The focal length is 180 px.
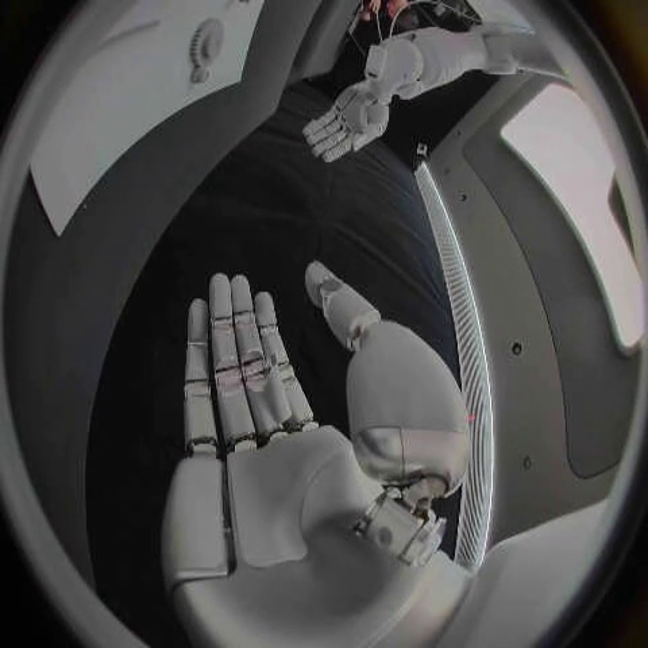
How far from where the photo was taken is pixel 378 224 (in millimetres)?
1247

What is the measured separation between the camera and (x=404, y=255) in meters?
1.281

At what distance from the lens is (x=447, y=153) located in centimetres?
176.3

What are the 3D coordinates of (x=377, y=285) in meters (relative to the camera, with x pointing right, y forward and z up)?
(0.320, 1.011, 0.169)

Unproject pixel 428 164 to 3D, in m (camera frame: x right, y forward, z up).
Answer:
(1.667, 2.147, 1.978)

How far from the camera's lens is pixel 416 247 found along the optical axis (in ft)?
4.751

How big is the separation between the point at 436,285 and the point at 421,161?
7.033 ft

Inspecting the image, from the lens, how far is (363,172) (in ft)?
4.874

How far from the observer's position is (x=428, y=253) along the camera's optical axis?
1.550 metres

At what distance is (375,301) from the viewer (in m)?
0.961

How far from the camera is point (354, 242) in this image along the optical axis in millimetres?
1041

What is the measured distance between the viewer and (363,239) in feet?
3.594

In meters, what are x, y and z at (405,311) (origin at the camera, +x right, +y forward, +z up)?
(0.524, 1.067, 0.055)
